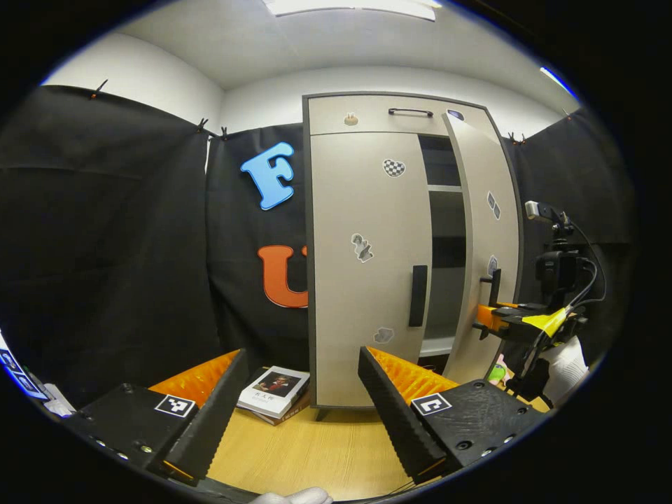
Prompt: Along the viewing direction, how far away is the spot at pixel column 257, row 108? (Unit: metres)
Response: The depth is 1.210 m.

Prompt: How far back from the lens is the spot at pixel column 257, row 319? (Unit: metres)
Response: It's roughly 0.902 m from the lens.

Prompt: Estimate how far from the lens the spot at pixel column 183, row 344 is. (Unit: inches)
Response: Its depth is about 26.8 in.

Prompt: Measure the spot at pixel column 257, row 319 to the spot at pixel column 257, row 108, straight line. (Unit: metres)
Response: Around 1.540 m.

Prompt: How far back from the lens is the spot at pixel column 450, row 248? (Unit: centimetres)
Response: Estimated at 70.2 cm.

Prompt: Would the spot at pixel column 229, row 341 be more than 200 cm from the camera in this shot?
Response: No

